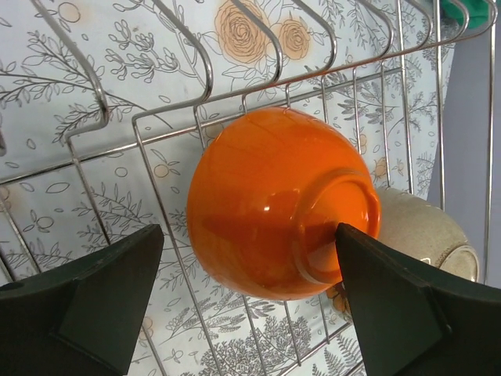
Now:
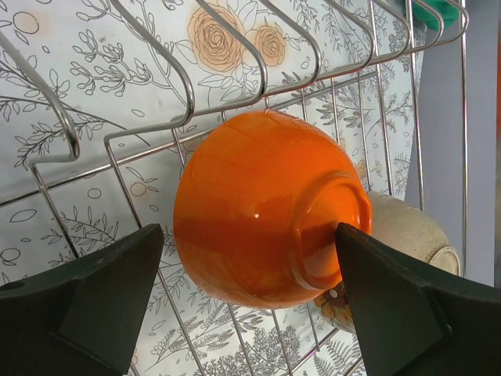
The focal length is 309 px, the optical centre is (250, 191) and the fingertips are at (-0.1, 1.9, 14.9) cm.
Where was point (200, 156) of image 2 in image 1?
[219, 145]
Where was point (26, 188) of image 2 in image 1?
[61, 160]
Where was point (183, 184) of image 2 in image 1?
[199, 172]
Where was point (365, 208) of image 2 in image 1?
[373, 206]
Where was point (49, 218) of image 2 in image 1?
[80, 191]
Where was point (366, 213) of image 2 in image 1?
[375, 210]
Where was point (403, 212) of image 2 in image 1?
[422, 210]
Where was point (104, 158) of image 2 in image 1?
[132, 139]
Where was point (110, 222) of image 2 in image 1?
[134, 199]
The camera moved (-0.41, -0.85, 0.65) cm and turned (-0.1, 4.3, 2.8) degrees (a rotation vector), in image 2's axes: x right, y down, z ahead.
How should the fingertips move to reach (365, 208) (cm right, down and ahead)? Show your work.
Same point in image 1: (373, 206)
Lens distortion: too large to triangulate
Depth ~ 15.2 cm
Right of the camera = (x - centre x) * depth / focal length = (365 - 250) * 15.2 / 309 = 5.7 cm
Down from the camera = (y - centre y) * depth / focal length = (208 - 191) * 15.2 / 309 = 0.8 cm
From the fingertips = (right, down, depth) - fingertips = (5.7, 0.8, 15.2) - (-0.1, 1.9, 14.9) = (5.8, -1.1, 0.3) cm
Between the fingers? no
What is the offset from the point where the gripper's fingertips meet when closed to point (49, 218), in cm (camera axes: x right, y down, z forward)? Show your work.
Same point in image 1: (80, 191)
Lens distortion: small
With the camera's turn undone = (80, 191) rotated by (0.1, -4.3, -2.8) degrees = (49, 200)
Shift in y = 200 - 218 = -18 px
Pixels from centre = 200 - 191 = 9 px
Depth = (focal length * move down - pixels from centre * move ahead) / shift = (309 * (-0.85) - 9 * 0.65) / (-18) = (-262.65 - 5.85) / (-18) = -268.5 / (-18) = 14.9 cm
Right of the camera = (x - centre x) * depth / focal length = (49 - 250) * 14.9 / 309 = -9.7 cm
Down from the camera = (y - centre y) * depth / focal length = (218 - 191) * 14.9 / 309 = 1.3 cm
From the fingertips = (right, down, depth) - fingertips = (-9.7, 1.3, 14.9) - (-0.1, 1.9, 14.9) = (-9.6, -0.6, 0.0) cm
Between the fingers? no
